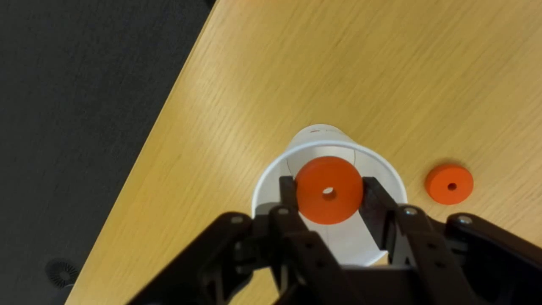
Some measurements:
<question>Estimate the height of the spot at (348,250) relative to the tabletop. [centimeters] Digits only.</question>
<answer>10.4</answer>
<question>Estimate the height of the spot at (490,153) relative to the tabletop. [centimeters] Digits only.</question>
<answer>0.0</answer>
